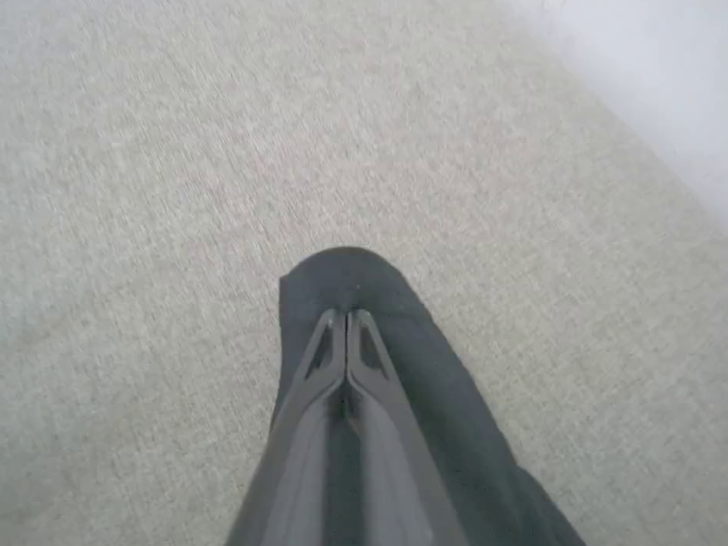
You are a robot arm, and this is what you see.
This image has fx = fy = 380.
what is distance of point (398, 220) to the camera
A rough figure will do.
0.18 meters
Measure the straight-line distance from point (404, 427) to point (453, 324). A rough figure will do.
0.10 meters
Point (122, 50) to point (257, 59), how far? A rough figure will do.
0.08 meters
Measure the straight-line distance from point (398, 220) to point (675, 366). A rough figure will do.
0.14 meters
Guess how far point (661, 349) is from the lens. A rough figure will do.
0.17 meters
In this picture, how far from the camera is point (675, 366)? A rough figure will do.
0.17 meters
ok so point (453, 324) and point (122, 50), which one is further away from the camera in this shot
Point (122, 50)
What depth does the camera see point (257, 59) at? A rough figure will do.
0.22 meters
